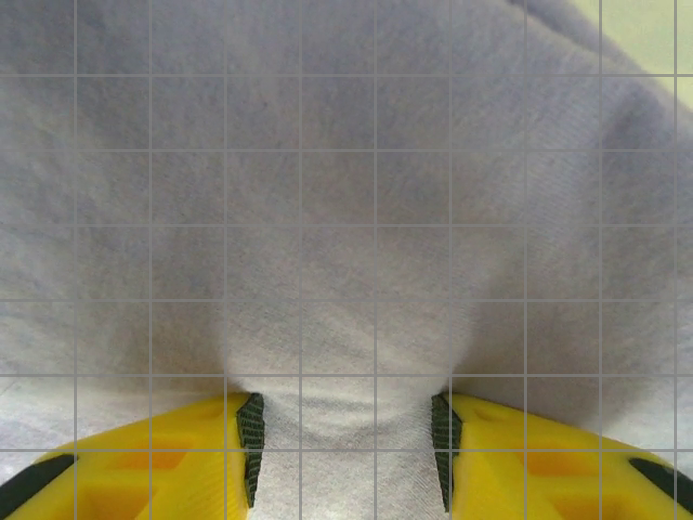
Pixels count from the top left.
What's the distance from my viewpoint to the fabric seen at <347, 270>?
7.9 cm
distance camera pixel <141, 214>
7.8 cm
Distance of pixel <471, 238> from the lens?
7.6 cm
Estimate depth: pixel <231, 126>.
7.1 cm
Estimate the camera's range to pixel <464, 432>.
7.5 cm
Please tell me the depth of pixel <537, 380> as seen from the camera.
8.9 cm
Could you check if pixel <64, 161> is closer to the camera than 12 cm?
yep
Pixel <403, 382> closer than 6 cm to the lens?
nope
